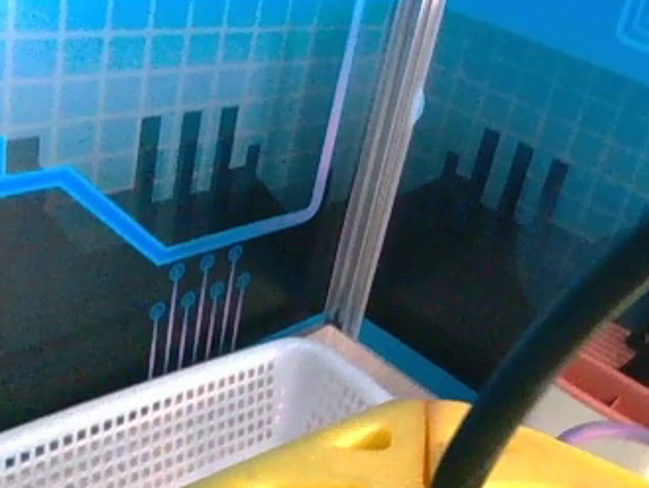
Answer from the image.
Less than 100 centimeters between the lens and the surface at (282,229)?
yep

Depth to the surface at (20,280), please. I need it in centimetres.
65.3

Find the depth of the surface at (89,294). I need it in centimetres.
71.4

What's the spatial distance between the surface at (160,424) and the surface at (20,280), in centimetres?
16.3

Tell me the distance between the camera and the surface at (213,239). I need it in centimetres.
79.5

Does the surface at (79,437) fall at a range of less than 110 centimeters from the camera?
yep

